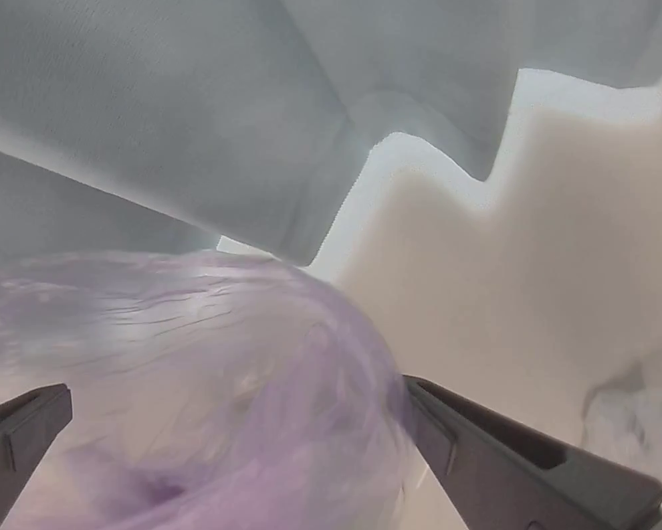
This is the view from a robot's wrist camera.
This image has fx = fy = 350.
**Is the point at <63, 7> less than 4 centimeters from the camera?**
No

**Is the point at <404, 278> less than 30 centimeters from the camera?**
No

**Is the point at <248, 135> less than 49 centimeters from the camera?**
Yes

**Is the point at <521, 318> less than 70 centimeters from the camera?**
Yes

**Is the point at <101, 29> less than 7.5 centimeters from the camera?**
No

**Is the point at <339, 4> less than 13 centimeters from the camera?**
No

